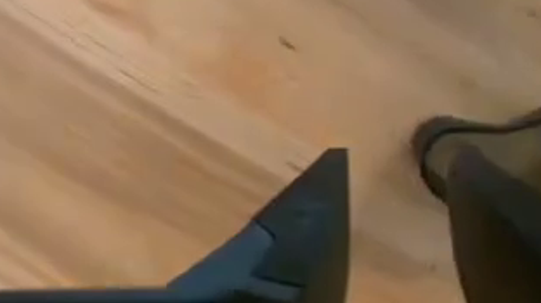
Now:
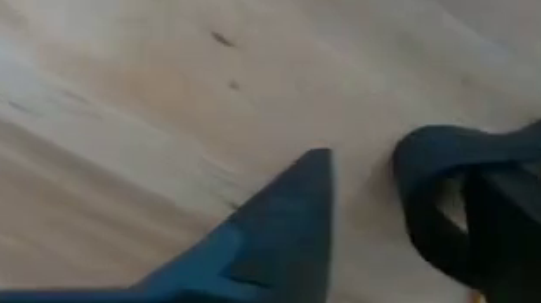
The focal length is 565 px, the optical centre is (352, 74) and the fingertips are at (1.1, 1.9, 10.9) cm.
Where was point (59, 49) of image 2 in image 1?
[180, 50]
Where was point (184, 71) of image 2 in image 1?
[264, 68]
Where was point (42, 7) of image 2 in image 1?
[169, 21]
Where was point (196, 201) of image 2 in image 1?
[275, 167]
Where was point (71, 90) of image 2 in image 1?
[188, 80]
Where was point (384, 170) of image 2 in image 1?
[408, 146]
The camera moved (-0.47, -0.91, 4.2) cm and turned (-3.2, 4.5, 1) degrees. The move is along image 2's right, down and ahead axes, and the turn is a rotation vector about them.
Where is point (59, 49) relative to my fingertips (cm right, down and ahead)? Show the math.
Match in image 1: (180, 50)
Lens distortion: small
Without the rotation = (180, 50) rotated by (3.2, -4.5, -1) degrees = (129, 21)
Parallax in x = 129 - 59 = 70 px
Pixels from centre = 129 - 352 = -223 px
Depth = (focal length · move right - pixels from centre · move ahead) / parallax = (565 · (-0.47) - (-223) · 4.2) / 70 = (-265.55 - (-936.6)) / 70 = 671.05 / 70 = 9.6 cm
Right of the camera = (x - centre x) · depth / focal length = (59 - 352) · 9.6 / 565 = -5.0 cm
Down from the camera = (y - centre y) · depth / focal length = (49 - 74) · 9.6 / 565 = -0.4 cm
From the fingertips = (right, down, depth) - fingertips = (-5.0, -0.4, 9.6) - (1.1, 1.9, 10.9) = (-6.1, -2.3, -1.3) cm
Would closing now pinch that exact spot? no
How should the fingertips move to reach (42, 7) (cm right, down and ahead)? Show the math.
Match in image 1: (169, 21)
Lens distortion: small
Without the rotation = (169, 21) rotated by (3.2, -4.5, -1) degrees = (116, -9)
Parallax in x = 116 - 42 = 74 px
Pixels from centre = 116 - 352 = -236 px
Depth = (focal length · move right - pixels from centre · move ahead) / parallax = (565 · (-0.47) - (-236) · 4.2) / 74 = (-265.55 - (-991.2)) / 74 = 725.65 / 74 = 9.8 cm
Right of the camera = (x - centre x) · depth / focal length = (42 - 352) · 9.8 / 565 = -5.4 cm
Down from the camera = (y - centre y) · depth / focal length = (7 - 74) · 9.8 / 565 = -1.2 cm
From the fingertips = (right, down, depth) - fingertips = (-5.4, -1.2, 9.8) - (1.1, 1.9, 10.9) = (-6.5, -3.1, -1.1) cm
Would closing now pinch that exact spot? no
